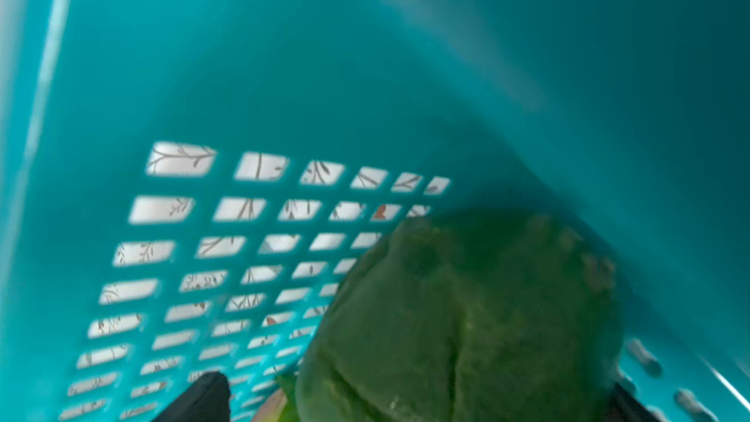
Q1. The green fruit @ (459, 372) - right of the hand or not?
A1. yes

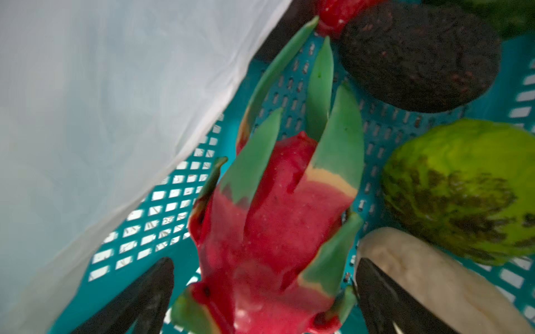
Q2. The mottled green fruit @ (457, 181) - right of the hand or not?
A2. yes

